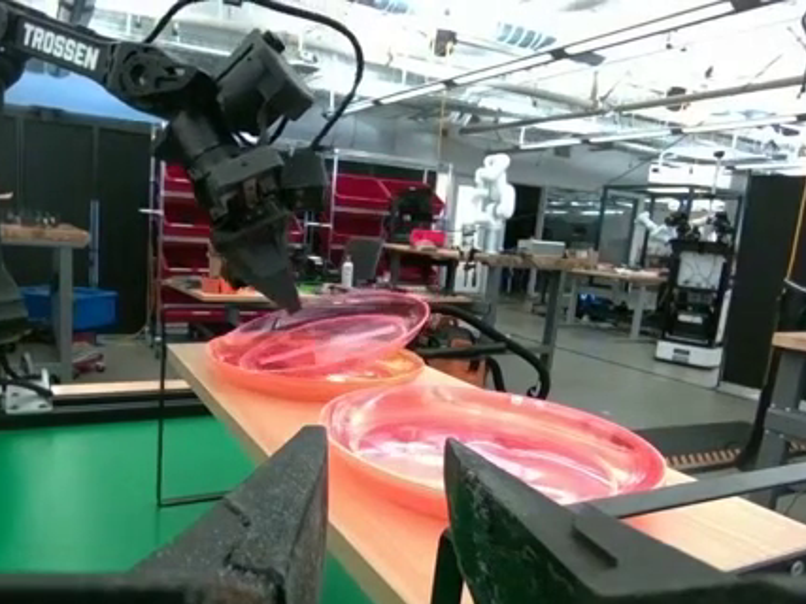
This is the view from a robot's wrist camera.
left-right and up-down from the tool axis to the pink plate seen at [572, 453] = Right by 0.115 meters, down by 0.102 meters.
the pink plate seen at [572, 453] distance along gripper axis = 0.168 meters.
